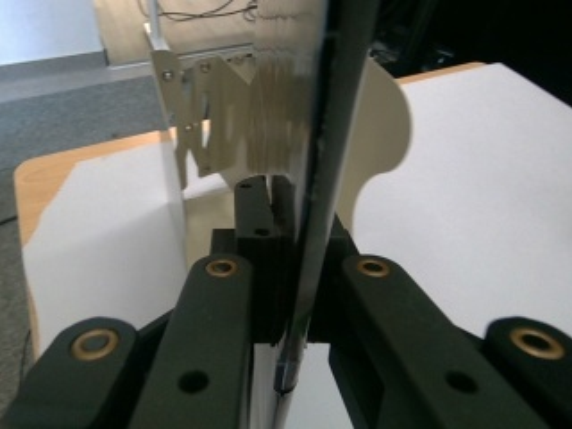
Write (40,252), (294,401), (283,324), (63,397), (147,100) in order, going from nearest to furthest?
(63,397) < (283,324) < (294,401) < (40,252) < (147,100)

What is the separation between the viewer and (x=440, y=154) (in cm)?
52.6

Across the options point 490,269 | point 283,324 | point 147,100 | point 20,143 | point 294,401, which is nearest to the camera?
point 283,324

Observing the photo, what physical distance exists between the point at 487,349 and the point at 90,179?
443mm

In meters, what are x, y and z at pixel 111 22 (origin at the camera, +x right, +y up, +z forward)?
(-0.927, 1.022, 1.973)

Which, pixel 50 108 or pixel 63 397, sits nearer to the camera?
pixel 63 397

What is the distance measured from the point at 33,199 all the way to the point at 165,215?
0.504ft

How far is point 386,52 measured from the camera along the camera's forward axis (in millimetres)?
1998

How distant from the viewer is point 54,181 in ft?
1.395

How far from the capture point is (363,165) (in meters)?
0.352

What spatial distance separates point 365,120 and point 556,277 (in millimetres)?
268

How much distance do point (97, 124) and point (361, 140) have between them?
4.584 ft

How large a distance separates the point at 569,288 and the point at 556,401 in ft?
1.446

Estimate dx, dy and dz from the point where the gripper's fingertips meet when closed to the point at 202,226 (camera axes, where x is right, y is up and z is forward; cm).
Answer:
(-8.5, -1.0, 28.1)

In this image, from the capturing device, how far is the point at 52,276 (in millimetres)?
340

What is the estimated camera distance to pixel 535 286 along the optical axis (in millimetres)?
409

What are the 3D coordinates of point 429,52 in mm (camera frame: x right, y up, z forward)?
(655, 745, 1846)

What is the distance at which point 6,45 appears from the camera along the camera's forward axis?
4.708ft

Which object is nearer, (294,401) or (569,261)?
(294,401)

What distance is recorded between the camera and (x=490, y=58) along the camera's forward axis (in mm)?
1582

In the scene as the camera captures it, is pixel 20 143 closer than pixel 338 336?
No

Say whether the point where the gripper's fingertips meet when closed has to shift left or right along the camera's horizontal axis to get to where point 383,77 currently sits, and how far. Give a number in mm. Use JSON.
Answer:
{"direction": "right", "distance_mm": 74}

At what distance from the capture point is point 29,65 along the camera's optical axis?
152.0 centimetres

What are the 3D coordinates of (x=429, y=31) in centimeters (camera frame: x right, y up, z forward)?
(61.7, 79.5, 173.8)

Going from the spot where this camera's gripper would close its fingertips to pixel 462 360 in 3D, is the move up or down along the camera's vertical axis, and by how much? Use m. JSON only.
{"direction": "down", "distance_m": 0.019}

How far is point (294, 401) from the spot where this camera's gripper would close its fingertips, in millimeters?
241

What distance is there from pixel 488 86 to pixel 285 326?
2.274 feet
